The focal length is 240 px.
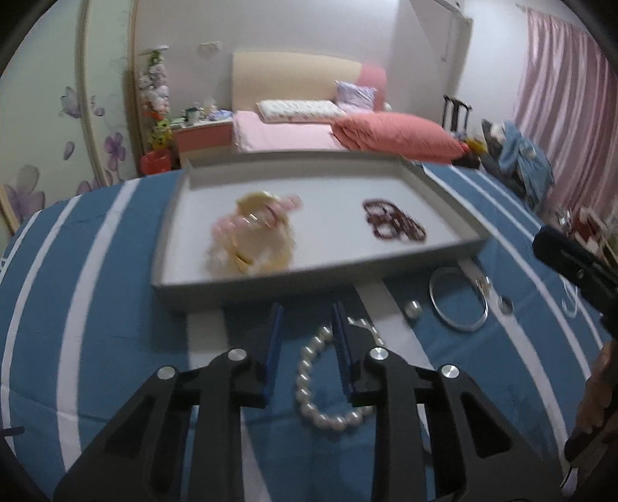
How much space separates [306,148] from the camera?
1212 millimetres

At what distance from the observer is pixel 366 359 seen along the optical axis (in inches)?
2.97

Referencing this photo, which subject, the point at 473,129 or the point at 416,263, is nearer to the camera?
the point at 416,263

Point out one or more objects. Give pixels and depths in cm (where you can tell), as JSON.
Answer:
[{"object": "silver bangle", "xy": [457, 299]}, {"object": "grey tray", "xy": [270, 282], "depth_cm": 15.1}, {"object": "pearl bracelet", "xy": [320, 390]}]

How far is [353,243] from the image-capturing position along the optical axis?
0.743 ft

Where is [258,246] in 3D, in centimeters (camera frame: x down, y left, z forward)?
(-0.4, 3.8, 17.6)

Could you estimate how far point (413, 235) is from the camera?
239mm

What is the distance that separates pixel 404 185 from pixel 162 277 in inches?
13.35

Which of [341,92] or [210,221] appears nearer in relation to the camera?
[210,221]

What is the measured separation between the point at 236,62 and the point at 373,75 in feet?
4.226

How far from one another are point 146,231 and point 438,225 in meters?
0.342

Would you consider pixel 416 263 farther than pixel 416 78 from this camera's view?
No

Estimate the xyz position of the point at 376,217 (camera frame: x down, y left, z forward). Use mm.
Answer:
(-39, -77, 258)

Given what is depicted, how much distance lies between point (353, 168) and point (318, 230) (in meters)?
0.156

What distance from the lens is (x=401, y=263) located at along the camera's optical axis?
0.182m

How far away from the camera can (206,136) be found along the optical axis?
1.542 metres

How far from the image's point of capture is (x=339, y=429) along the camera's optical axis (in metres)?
0.108

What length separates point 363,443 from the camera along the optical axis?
0.336ft
